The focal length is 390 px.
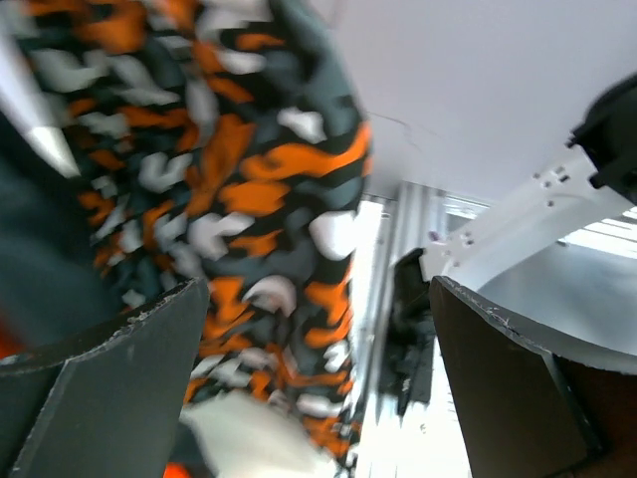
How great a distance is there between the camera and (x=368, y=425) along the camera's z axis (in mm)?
475

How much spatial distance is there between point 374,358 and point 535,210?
0.296 metres

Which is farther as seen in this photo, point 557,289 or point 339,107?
point 557,289

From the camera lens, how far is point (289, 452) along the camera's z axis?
0.448m

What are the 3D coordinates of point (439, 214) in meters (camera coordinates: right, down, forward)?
(0.226, -0.046, 0.710)

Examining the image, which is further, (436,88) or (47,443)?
(436,88)

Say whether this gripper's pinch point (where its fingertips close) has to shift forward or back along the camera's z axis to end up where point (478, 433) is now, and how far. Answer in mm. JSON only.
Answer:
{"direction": "back", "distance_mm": 44}

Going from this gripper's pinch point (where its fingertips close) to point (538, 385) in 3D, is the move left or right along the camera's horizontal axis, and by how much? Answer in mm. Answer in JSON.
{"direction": "right", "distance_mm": 46}

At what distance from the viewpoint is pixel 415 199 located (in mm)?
729

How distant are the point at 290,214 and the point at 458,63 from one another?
0.477 metres

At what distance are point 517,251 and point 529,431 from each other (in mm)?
319

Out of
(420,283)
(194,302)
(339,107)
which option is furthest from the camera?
(420,283)

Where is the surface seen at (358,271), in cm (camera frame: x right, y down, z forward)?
(6.8, 5.1, 63.0)

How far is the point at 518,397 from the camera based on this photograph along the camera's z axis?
0.274 feet

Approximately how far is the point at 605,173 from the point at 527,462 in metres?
0.298

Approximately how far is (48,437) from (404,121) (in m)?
0.670

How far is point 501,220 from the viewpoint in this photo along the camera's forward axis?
37.2cm

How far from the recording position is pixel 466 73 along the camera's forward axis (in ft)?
1.887

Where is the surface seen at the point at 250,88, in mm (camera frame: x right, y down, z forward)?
(-35, -79, 202)

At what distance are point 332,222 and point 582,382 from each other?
0.526 feet

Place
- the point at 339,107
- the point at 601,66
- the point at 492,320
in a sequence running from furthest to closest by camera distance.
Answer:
1. the point at 601,66
2. the point at 339,107
3. the point at 492,320

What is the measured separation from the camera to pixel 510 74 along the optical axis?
0.560 m

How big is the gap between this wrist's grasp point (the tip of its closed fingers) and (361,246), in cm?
51.9

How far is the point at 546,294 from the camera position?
0.624 metres

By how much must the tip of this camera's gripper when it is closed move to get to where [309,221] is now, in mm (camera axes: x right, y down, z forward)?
(-3, -28, 73)

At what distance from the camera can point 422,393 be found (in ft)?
1.626
